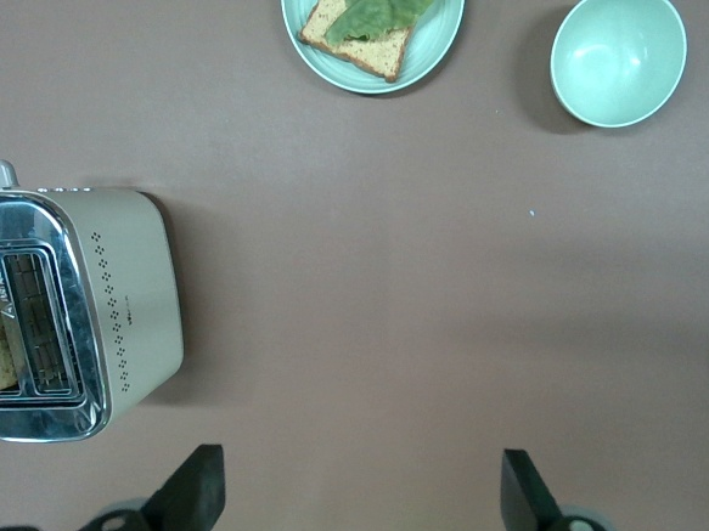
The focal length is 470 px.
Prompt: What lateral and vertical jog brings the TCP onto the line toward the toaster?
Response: 0.276 m left; 0.019 m up

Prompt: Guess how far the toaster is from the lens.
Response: 0.442 m

